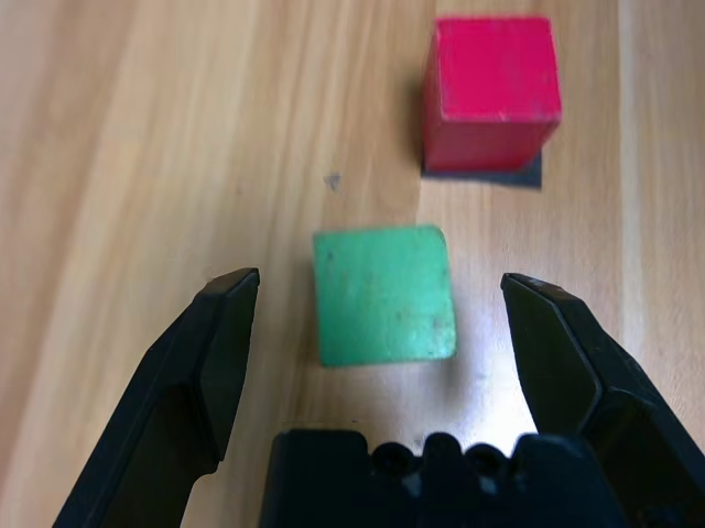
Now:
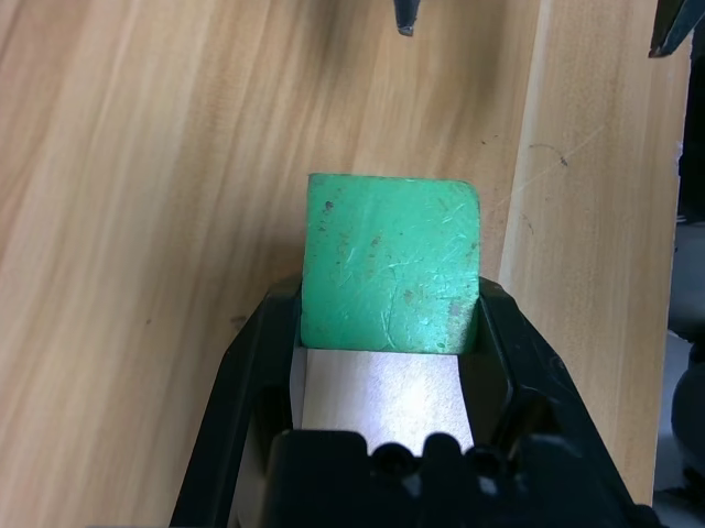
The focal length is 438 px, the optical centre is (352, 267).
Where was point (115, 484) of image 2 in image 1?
hidden
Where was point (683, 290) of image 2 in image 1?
out of view
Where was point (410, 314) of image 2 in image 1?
moved
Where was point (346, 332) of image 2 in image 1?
moved
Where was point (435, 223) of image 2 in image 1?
moved
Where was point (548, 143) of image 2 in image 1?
out of view
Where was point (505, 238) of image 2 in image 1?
[618, 42]
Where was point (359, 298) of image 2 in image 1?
moved
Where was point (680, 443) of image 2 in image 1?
out of view
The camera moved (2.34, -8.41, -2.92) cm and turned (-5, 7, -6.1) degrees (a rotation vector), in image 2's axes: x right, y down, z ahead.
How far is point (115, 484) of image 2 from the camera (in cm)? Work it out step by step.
Same point in image 1: hidden, so can't triangulate
Estimated depth ~ 17.9 cm
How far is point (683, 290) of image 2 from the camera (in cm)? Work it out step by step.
Same point in image 1: out of view, so can't triangulate
Estimated depth ~ 36.2 cm
